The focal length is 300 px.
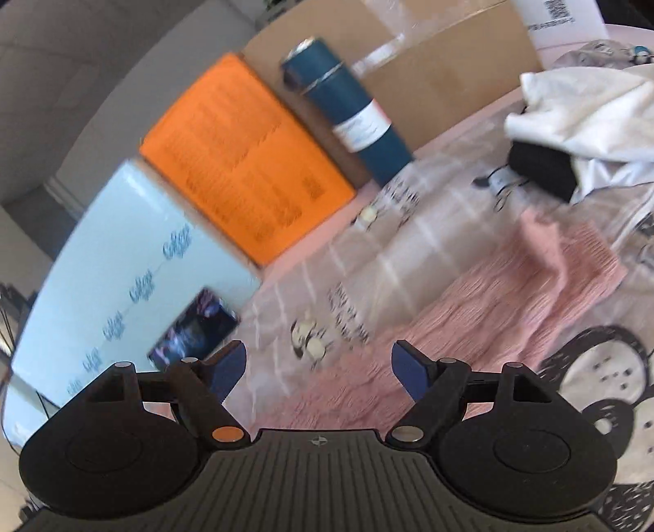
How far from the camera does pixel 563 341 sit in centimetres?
13.7

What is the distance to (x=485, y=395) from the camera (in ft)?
0.257

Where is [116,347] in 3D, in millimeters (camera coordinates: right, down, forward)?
(-328, 122, 411)

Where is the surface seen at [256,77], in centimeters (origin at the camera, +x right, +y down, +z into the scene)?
(-8.4, -26.6, 35.2)

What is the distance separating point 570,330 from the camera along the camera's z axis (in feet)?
0.446

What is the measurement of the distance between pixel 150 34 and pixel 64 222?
265.9cm

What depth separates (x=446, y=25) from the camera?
30.4 cm

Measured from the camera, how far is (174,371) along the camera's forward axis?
8.4cm

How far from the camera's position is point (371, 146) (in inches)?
13.85

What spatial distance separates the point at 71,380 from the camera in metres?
0.393

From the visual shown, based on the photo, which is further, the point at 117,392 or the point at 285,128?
the point at 285,128

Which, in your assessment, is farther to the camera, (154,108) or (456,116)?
(154,108)

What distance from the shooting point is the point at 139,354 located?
42.9 cm

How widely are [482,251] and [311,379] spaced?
6.98 inches

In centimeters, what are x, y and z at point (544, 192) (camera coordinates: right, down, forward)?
(19.8, -7.0, 20.6)

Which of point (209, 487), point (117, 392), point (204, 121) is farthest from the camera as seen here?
point (204, 121)

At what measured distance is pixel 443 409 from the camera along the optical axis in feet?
0.213

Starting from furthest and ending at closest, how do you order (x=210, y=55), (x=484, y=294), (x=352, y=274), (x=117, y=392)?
(x=210, y=55) > (x=352, y=274) > (x=484, y=294) > (x=117, y=392)

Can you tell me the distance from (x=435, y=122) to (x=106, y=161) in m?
4.285

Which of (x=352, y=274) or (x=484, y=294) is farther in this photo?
(x=352, y=274)

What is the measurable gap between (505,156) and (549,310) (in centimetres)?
18.5

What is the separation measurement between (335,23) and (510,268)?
1.205 ft

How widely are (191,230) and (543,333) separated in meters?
0.417
